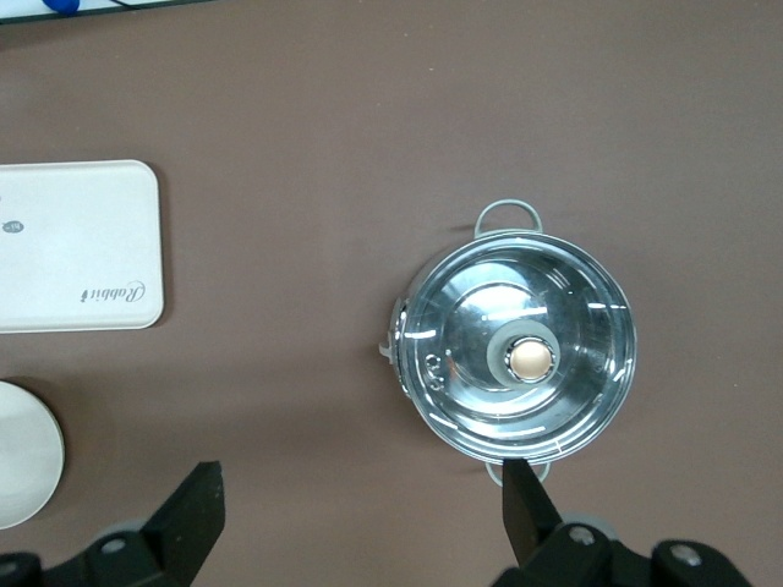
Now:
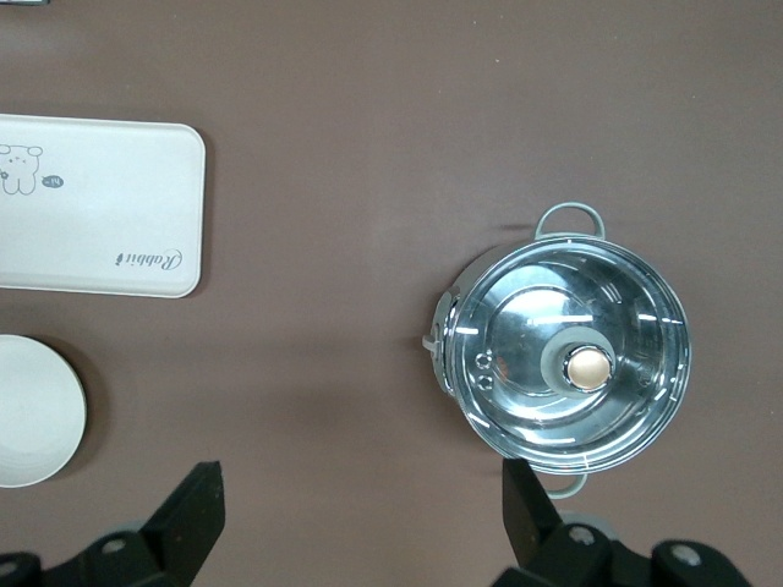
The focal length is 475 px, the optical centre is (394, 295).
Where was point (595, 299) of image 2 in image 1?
[547, 290]
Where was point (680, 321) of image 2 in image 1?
[623, 305]
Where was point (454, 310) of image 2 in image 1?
[404, 315]
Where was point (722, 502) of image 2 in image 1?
[696, 478]
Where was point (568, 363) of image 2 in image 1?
[510, 356]
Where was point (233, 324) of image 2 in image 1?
[200, 349]
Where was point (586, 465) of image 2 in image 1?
[546, 454]
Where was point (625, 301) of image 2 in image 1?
[575, 291]
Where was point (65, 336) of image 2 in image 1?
[38, 376]
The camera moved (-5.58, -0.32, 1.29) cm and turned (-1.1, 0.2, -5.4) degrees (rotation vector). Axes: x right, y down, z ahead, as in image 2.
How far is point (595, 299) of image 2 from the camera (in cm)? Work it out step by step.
Match in image 1: (547, 290)
Lens distortion: small
Without the rotation = (547, 290) rotated by (1.1, -0.2, 5.4) degrees = (545, 295)
Shift in x = 545 − 595 = -50 px
Pixels from centre = 545 − 394 = 151 px
Depth = (focal length × move right − pixels from centre × move ahead) ÷ shift = (475 × (-5.58) − 151 × 1.29) ÷ (-50) = (-2650.5 − 194.79) ÷ (-50) = -2845.29 ÷ (-50) = 56.9 cm
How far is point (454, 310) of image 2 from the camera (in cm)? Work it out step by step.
Match in image 1: (404, 315)
Lens distortion: small
Without the rotation = (404, 315) rotated by (1.1, -0.2, 5.4) degrees = (401, 307)
Shift in x = 401 − 454 = -53 px
Pixels from centre = 401 − 394 = 7 px
Depth = (focal length × move right − pixels from centre × move ahead) ÷ shift = (475 × (-5.58) − 7 × 1.29) ÷ (-53) = (-2650.5 − 9.03) ÷ (-53) = -2659.53 ÷ (-53) = 50.2 cm
